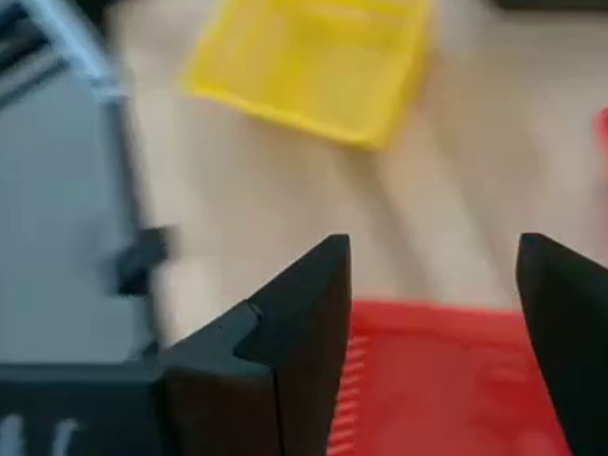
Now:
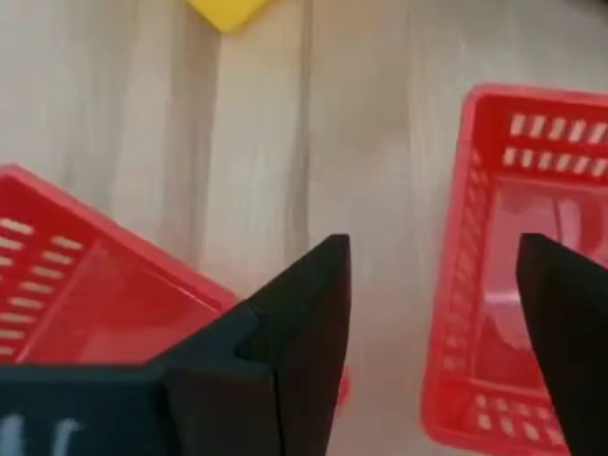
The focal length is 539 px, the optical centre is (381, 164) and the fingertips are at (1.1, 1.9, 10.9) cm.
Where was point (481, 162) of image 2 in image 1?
out of view
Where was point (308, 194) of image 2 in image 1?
[499, 241]
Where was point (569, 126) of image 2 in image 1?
out of view
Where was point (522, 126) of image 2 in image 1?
out of view
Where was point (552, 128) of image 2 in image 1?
out of view
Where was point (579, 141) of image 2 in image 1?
out of view
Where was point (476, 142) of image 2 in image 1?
out of view
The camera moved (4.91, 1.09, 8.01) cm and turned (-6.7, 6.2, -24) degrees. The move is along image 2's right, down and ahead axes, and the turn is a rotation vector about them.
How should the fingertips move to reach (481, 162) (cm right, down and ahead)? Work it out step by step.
In image 1: out of view, so can't triangulate
Depth ≈ 19.9 cm
Right of the camera = (x − centre x) × depth ÷ focal length = (481 − 381) × 19.9 ÷ 539 = 3.7 cm
Down from the camera = (y − centre y) × depth ÷ focal length = (162 − 164) × 19.9 ÷ 539 = -0.1 cm
Offset = (right, down, depth) − fingertips = (3.7, -0.1, 19.9) − (1.1, 1.9, 10.9) = (2.6, -2.0, 9.0) cm
Between the fingers? no
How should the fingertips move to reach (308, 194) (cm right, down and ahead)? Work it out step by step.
In image 1: (499, 241)
Lens distortion: small
Corrected for the turn = (499, 241) rotated by (6.7, -6.2, 24) degrees = (412, 207)
Parallax in x = 412 − 308 = 104 px
Pixels from centre = 412 − 381 = 31 px
Depth = (focal length × move right − pixels from centre × move ahead) ÷ parallax = (539 × 4.91 − 31 × 8.01) ÷ 104 = (2646.49 − 248.31) ÷ 104 = 2398.18 ÷ 104 = 23.1 cm
Right of the camera = (x − centre x) × depth ÷ focal length = (308 − 381) × 23.1 ÷ 539 = -3.1 cm
Down from the camera = (y − centre y) × depth ÷ focal length = (194 − 164) × 23.1 ÷ 539 = 1.3 cm
Offset = (right, down, depth) − fingertips = (-3.1, 1.3, 23.1) − (1.1, 1.9, 10.9) = (-4.2, -0.6, 12.2) cm
Between the fingers? no
